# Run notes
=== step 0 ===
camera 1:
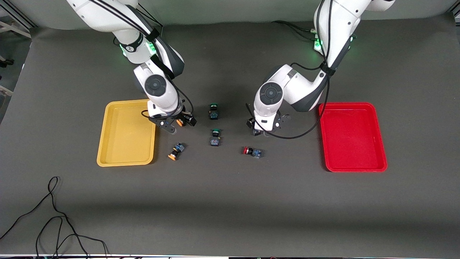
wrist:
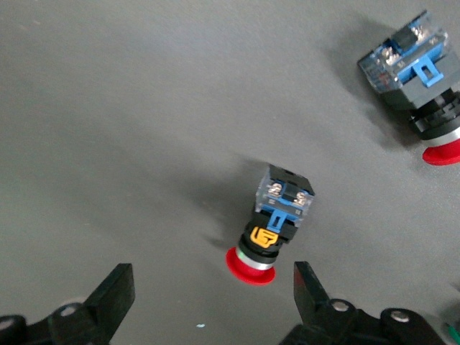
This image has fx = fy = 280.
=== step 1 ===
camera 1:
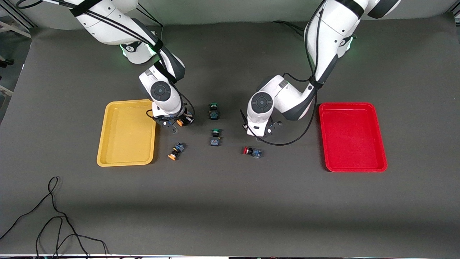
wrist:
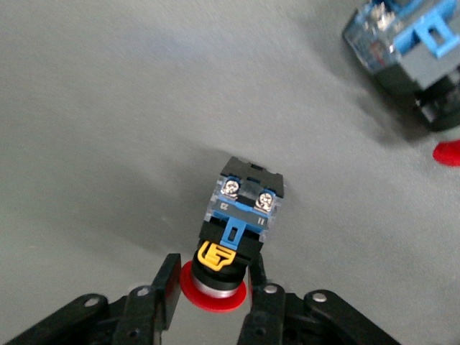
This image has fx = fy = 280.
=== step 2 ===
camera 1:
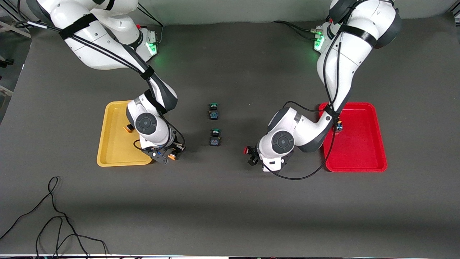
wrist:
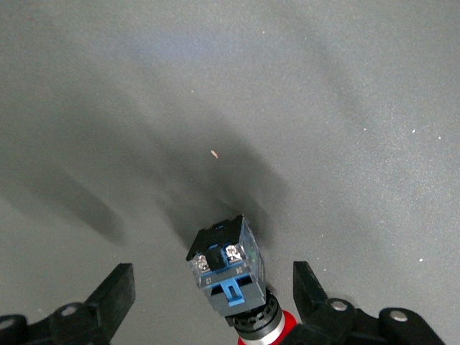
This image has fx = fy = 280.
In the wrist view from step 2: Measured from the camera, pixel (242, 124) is 15 centimeters away.
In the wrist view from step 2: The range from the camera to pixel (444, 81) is 13 centimeters.
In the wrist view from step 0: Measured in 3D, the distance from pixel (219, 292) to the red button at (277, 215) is 11 centimeters.
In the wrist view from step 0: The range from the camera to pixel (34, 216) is 23 centimeters.
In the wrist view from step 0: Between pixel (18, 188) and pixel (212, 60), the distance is 19 centimeters.
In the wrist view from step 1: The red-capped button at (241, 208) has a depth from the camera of 12 centimeters.
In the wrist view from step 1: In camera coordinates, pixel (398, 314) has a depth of 17 centimeters.
